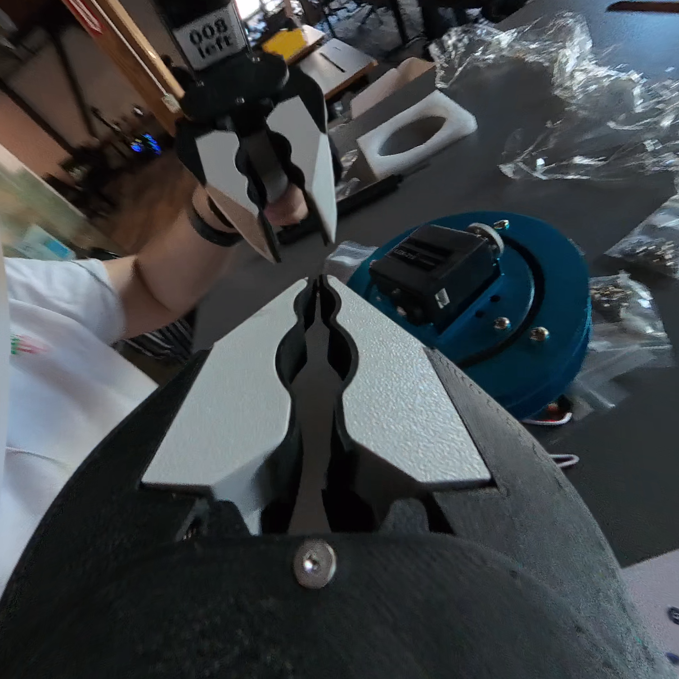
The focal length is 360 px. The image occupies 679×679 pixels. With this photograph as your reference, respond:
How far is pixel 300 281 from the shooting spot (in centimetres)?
12.5

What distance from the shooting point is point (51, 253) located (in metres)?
2.875

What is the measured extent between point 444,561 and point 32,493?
0.323 metres

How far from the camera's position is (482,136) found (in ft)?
1.225

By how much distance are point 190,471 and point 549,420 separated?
0.628 feet

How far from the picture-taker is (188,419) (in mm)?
76

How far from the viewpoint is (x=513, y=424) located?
0.079 m

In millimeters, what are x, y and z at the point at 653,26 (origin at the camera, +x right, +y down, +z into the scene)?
(303, -307, 346)

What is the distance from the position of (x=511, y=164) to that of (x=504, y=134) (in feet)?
0.199

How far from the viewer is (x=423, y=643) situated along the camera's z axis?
4.7cm

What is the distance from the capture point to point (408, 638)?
0.047m

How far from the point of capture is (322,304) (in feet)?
0.414

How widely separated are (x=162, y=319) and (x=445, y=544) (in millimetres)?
490

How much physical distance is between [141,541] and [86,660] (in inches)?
0.59

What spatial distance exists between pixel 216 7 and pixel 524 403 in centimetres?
26.4

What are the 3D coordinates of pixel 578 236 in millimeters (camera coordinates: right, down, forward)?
(163, -73, 255)

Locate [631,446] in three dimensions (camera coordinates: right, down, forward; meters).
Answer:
(0.134, 0.048, 0.181)

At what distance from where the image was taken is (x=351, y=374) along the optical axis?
8.9cm
